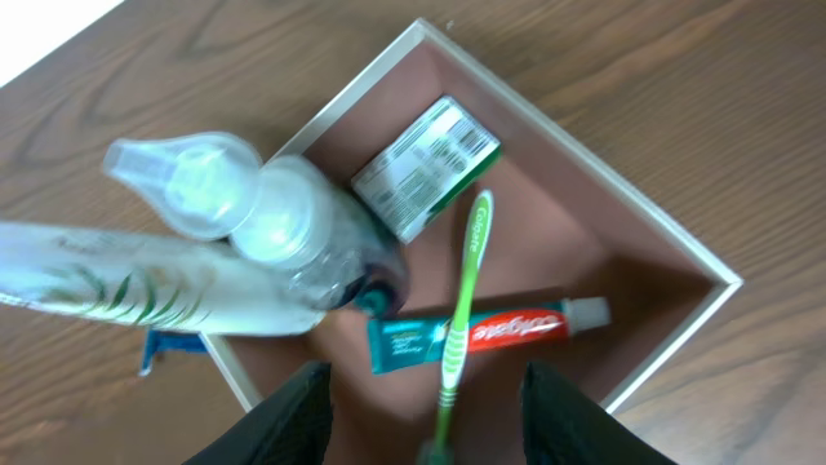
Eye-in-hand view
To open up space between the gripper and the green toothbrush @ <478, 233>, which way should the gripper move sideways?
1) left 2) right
1
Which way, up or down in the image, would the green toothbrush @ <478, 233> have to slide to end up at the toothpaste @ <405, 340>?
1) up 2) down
2
